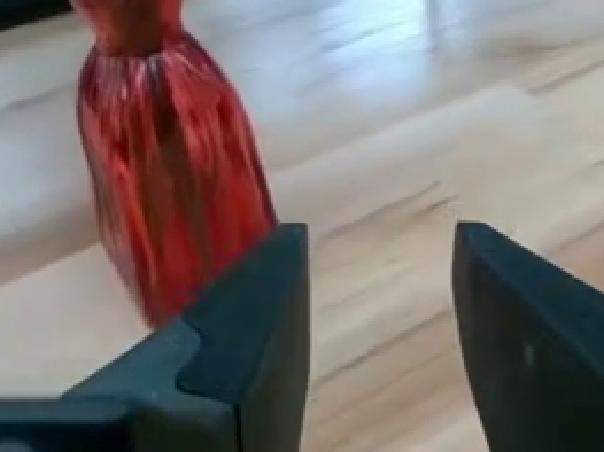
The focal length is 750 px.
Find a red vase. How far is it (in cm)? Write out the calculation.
Pixel: (166, 157)
Edge pixels: (85, 155), (248, 115)
Size in the image = √((248 − 85)² + (155 − 115)²) = 168 px
Real size ≈ 5.1 cm
Depth = focal length × real size ÷ size in the image = 750 × 5.1 ÷ 168 = 22.8 cm
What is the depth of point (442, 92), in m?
0.352
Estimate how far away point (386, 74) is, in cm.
37.0
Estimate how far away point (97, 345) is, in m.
0.239
